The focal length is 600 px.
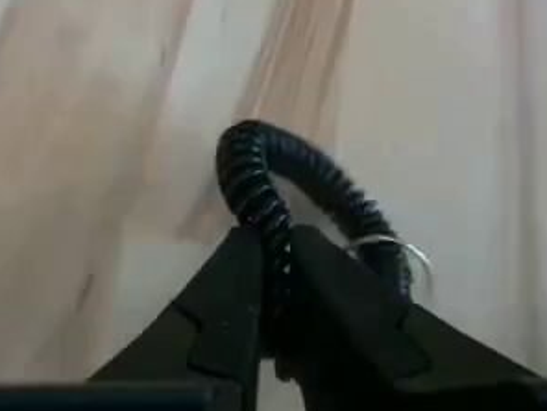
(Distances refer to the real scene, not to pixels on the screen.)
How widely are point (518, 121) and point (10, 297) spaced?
0.140 meters

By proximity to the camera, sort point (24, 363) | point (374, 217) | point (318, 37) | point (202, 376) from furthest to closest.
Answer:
point (318, 37) → point (374, 217) → point (24, 363) → point (202, 376)

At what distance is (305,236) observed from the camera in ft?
0.337

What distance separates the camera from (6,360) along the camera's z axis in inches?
4.55

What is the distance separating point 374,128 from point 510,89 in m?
0.048

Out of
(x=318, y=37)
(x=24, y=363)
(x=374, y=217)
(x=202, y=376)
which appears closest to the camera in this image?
(x=202, y=376)

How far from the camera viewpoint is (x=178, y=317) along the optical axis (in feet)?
0.236

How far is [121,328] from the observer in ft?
0.407

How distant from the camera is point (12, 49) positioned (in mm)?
137

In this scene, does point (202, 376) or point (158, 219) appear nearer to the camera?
point (202, 376)

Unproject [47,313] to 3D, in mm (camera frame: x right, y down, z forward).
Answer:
(-46, 22, 121)

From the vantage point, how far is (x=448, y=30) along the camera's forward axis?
177 millimetres

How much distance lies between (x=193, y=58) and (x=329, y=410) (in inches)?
3.85

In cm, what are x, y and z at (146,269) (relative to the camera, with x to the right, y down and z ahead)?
(-2.8, 1.4, 12.9)

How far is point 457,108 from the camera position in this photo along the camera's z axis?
16.8 cm

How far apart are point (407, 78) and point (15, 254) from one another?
0.110 m

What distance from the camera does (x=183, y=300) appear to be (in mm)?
77

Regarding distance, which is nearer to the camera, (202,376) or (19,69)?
(202,376)

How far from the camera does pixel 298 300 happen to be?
95 millimetres

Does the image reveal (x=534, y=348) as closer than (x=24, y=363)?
No

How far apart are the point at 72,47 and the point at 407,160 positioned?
0.292 ft

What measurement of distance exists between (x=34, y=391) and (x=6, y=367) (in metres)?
0.091

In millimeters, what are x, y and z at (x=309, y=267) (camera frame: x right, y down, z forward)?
(5, 9, 90)
